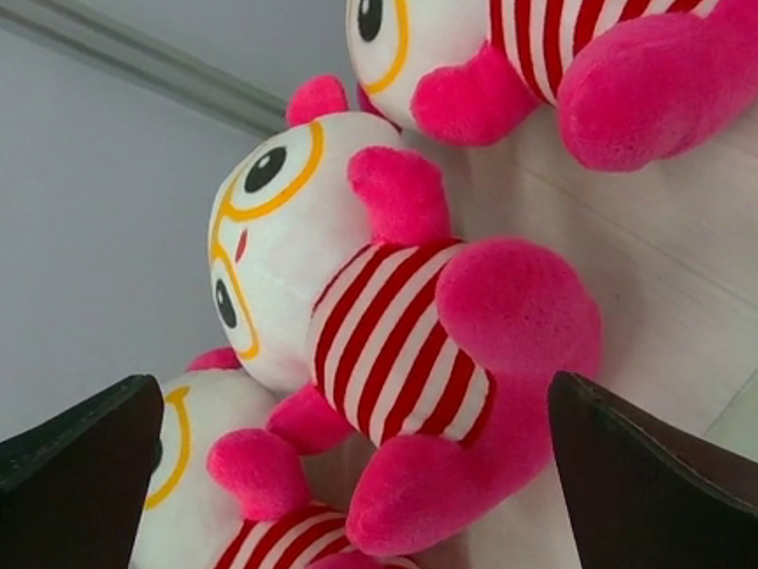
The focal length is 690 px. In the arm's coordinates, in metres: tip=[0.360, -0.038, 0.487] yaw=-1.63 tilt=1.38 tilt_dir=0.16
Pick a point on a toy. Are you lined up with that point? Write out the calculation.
Toy: at (641, 6)
Where the gripper would land if lowered vertically: (629, 460)
Error right in the picture ≈ 0.057 m
Error up in the picture ≈ 0.106 m
Picture right, in the arm's axes = (cos(yaw), sin(yaw)) = (cos(-1.63), sin(-1.63)) = (-0.059, -0.998)
Picture up, in the arm's axes = (-sin(yaw), cos(yaw)) = (0.998, -0.059)
Move = error right * picture right + error up * picture up = 0.057 * (-0.059, -0.998) + 0.106 * (0.998, -0.059) = (0.102, -0.063) m
New position = tip + move = (0.360, -0.038) + (0.102, -0.063) = (0.462, -0.101) m
Length of the move = sqrt(0.102^2 + (-0.063)^2) = 0.120 m
Lined up (within 0.02 m)? 0.120 >= 0.02, so no
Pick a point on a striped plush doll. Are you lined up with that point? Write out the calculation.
Striped plush doll: at (411, 336)
Where the gripper would land if lowered vertically: (629, 460)
Error right in the picture ≈ -0.035 m
Error up in the picture ≈ 0.037 m
Picture right, in the arm's axes = (cos(yaw), sin(yaw)) = (cos(-1.63), sin(-1.63)) = (-0.059, -0.998)
Picture up, in the arm's axes = (-sin(yaw), cos(yaw)) = (0.998, -0.059)
Move = error right * picture right + error up * picture up = -0.035 * (-0.059, -0.998) + 0.037 * (0.998, -0.059) = (0.039, 0.033) m
New position = tip + move = (0.360, -0.038) + (0.039, 0.033) = (0.399, -0.005) m
Length of the move = sqrt(0.039^2 + 0.033^2) = 0.051 m
Lined up (within 0.02 m)? 0.051 >= 0.02, so no
